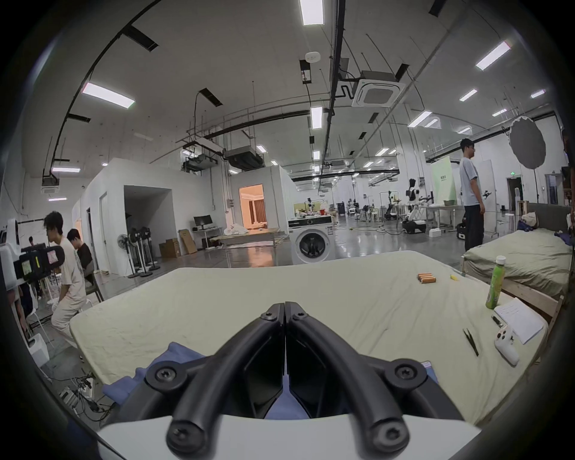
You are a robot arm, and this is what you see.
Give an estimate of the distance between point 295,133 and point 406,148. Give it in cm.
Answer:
561.3 cm
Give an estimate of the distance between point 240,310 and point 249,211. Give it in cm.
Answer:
728.7 cm
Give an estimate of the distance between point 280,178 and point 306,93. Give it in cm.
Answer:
373.2 cm
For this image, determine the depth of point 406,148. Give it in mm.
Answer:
5397 mm
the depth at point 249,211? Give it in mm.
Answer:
7667 mm
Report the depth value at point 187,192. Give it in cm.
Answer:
569.6 cm
